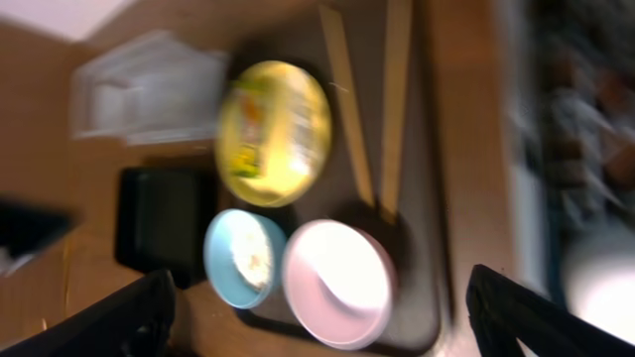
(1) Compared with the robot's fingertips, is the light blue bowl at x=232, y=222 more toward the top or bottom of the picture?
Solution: top
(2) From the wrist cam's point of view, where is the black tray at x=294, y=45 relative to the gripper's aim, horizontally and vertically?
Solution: left by 1 inch / up by 2 inches
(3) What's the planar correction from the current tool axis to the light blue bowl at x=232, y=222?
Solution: left by 4 inches, then down by 6 inches
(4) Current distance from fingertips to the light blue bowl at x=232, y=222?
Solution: 14 inches
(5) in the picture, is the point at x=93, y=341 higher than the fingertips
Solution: no
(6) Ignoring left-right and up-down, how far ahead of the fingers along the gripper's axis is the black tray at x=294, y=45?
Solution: 15 inches
